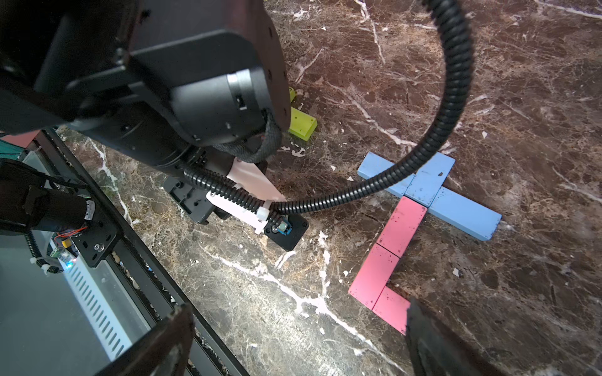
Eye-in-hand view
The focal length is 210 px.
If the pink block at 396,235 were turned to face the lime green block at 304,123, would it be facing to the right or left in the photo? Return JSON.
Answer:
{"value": "left"}
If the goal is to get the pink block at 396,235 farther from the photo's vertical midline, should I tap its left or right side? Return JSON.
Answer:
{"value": "left"}
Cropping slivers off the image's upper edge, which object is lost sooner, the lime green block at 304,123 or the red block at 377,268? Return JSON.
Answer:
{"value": "the lime green block"}
